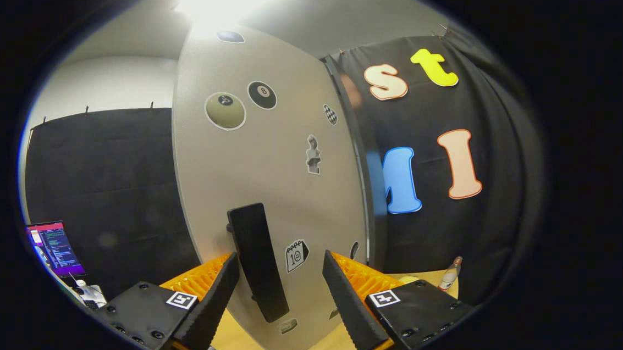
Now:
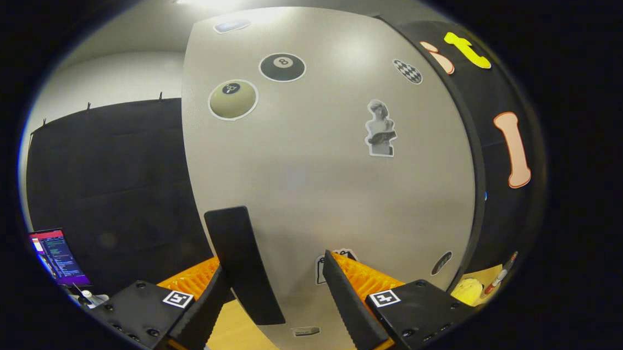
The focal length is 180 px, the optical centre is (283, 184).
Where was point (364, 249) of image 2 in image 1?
[320, 235]
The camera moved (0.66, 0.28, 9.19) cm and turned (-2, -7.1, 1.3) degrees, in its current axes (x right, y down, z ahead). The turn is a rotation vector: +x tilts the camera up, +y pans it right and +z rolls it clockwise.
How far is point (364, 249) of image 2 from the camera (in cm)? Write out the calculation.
Match in image 1: (320, 235)
Lens distortion: too large to triangulate
Depth: about 15.5 cm
